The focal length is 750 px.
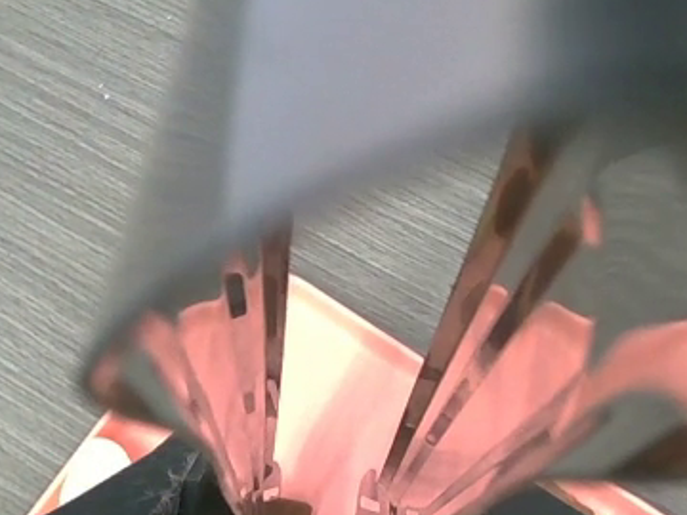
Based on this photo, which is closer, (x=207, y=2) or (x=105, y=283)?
(x=105, y=283)

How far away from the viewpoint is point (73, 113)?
0.347 m

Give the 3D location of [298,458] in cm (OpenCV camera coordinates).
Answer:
(-1.8, 7.9, 28.6)

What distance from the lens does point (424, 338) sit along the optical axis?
0.998 ft

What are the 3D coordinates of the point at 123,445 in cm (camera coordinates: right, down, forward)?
(-8.6, 7.3, 28.4)

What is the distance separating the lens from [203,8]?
360 mm

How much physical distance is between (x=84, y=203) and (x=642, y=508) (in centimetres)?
26.0

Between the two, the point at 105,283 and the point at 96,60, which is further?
the point at 96,60

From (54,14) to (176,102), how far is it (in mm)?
81

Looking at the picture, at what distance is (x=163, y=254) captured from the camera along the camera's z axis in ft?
1.044

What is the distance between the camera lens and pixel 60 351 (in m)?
0.308

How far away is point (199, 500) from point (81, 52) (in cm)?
31.2

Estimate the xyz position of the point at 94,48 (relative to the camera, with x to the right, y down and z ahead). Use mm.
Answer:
(-117, -97, 359)

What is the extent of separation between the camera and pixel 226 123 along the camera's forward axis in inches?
13.14

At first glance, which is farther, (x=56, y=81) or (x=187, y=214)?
(x=56, y=81)

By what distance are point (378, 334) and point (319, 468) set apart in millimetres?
57

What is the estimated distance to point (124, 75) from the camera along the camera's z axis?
0.353 meters

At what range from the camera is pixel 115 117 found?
0.346 m

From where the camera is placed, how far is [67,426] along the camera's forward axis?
0.296 meters

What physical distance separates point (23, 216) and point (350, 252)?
145mm

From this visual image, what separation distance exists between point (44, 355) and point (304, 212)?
4.89 inches
